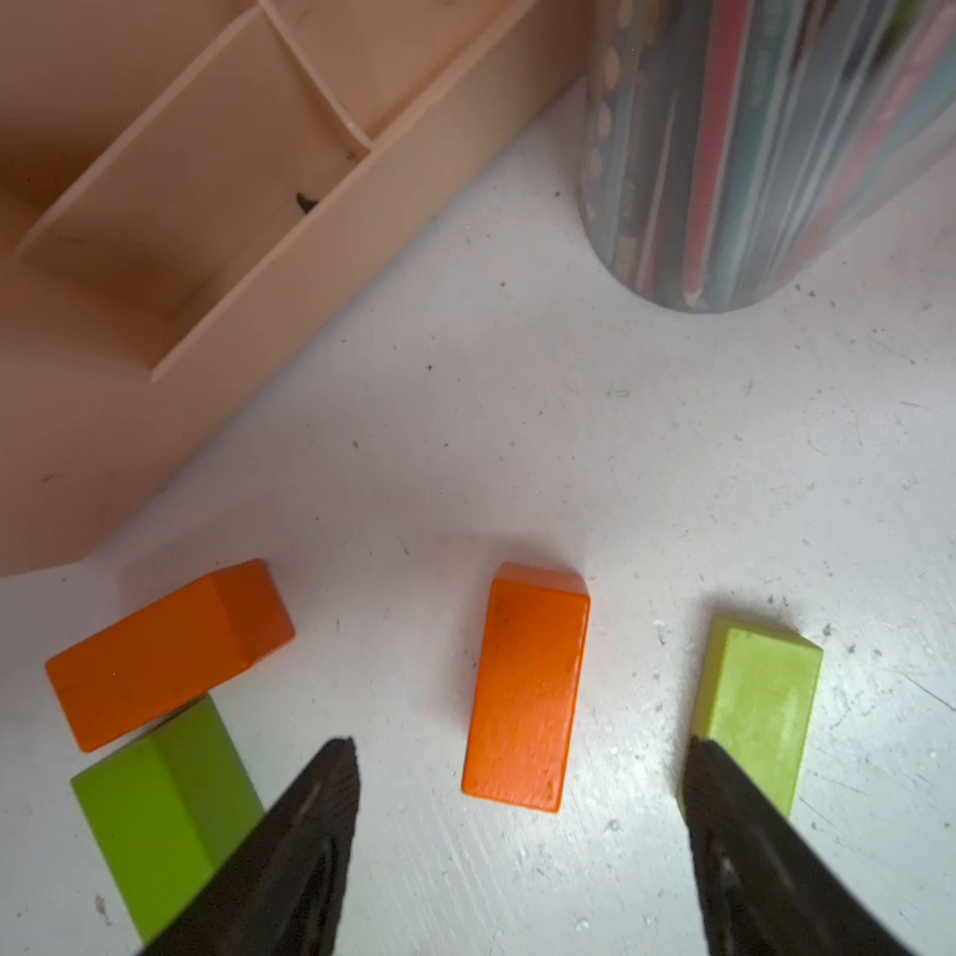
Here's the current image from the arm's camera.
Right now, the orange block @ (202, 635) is 11.3 centimeters from the gripper tips.
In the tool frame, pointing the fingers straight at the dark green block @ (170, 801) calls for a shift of 10.2 centimeters left and 6.6 centimeters down.
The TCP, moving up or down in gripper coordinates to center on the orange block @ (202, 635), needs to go 2.5 centimeters down.
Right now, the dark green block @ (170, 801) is 12.7 centimeters from the gripper tips.
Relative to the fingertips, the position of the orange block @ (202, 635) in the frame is higher.
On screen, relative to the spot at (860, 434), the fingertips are lower.
